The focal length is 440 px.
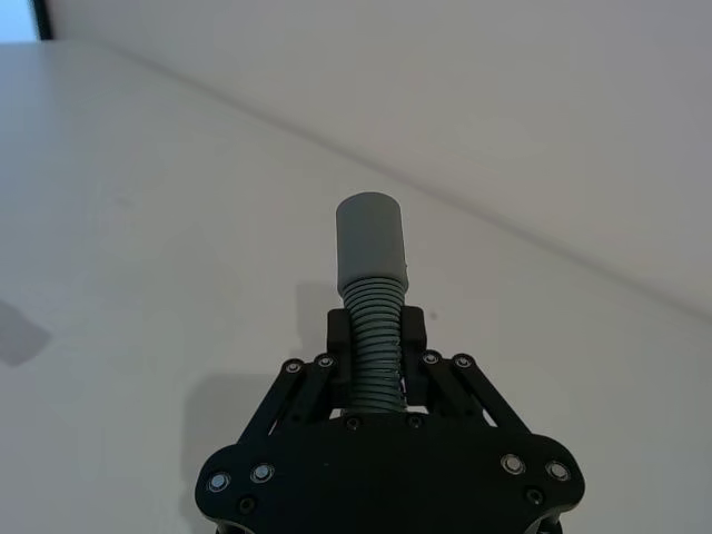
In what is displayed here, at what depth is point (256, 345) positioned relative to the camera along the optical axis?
308 mm

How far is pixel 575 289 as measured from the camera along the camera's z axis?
1.348ft

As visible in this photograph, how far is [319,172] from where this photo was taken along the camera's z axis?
1.629 ft

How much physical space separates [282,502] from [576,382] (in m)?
0.296

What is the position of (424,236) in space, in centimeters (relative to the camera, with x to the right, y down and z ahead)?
(6.5, -3.0, 43.3)

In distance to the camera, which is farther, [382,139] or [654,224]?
[382,139]

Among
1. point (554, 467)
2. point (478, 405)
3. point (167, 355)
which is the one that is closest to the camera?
point (554, 467)

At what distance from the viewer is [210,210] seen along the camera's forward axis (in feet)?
1.356

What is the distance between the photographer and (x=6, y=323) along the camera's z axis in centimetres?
28.3

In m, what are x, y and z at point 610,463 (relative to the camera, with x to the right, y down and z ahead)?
(0.163, 0.127, 0.280)

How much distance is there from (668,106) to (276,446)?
41.0 cm

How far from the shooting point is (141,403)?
10.26 inches

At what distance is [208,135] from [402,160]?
233mm

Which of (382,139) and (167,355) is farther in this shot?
(382,139)

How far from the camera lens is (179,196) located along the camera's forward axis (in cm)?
42.3

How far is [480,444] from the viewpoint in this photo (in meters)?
0.109

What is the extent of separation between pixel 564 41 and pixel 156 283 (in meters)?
0.395

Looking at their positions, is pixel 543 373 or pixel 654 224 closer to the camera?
pixel 543 373

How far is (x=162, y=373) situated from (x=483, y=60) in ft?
1.276

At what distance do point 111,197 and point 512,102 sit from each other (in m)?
0.392

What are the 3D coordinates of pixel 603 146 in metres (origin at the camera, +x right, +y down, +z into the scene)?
(0.224, -0.110, 0.396)

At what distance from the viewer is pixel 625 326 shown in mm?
385

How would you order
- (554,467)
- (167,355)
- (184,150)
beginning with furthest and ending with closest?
(184,150) > (167,355) > (554,467)
